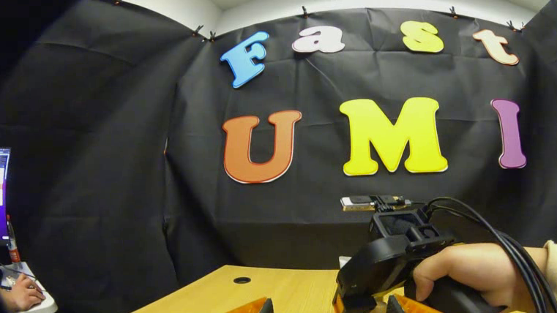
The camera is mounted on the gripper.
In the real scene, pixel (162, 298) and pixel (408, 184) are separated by 0.822 m, point to point.
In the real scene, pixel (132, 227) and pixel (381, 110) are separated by 0.988 m, point to point.
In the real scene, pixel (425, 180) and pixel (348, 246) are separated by 0.353 m, point to point.
